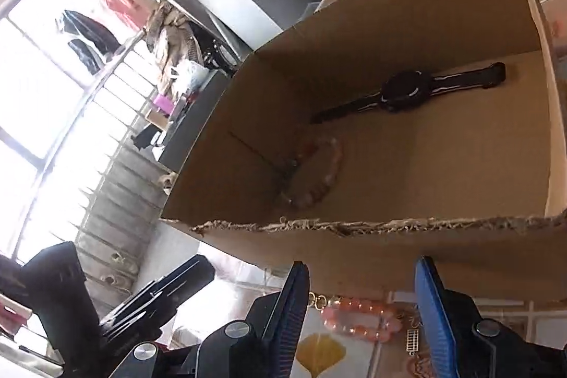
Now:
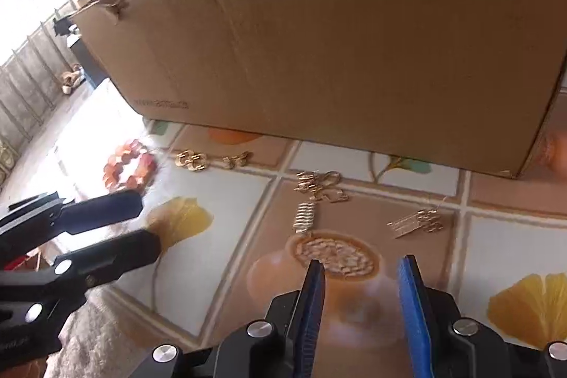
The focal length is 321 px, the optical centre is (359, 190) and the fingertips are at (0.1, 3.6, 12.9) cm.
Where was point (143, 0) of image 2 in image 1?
[218, 231]
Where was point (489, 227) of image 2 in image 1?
[551, 326]
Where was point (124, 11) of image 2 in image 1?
[206, 233]
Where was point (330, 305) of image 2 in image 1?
out of view
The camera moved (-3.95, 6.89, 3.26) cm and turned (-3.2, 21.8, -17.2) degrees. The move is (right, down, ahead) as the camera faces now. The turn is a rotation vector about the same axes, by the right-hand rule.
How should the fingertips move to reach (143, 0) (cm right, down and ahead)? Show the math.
Same point in image 1: (218, 231)
Lens distortion: too large to triangulate
Depth ~ 11.3 cm
Right of the camera ~ -10.9 cm
Down from the camera ~ -9.6 cm
Offset = (right, down, depth) - fingertips = (-10.9, -9.6, 11.3) - (0.1, 3.6, 12.9) = (-11.0, -13.2, -1.6) cm
Would the fingertips close on that exact spot? no
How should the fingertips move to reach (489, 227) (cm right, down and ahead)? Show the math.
Same point in image 1: (551, 326)
Lens distortion: too large to triangulate
Depth ~ 13.9 cm
Right of the camera ~ 6.0 cm
Down from the camera ~ 1.7 cm
Offset = (right, down, depth) - fingertips = (6.0, 1.7, 13.9) - (0.1, 3.6, 12.9) = (5.9, -1.9, 1.0) cm
Would the fingertips close on that exact spot? no
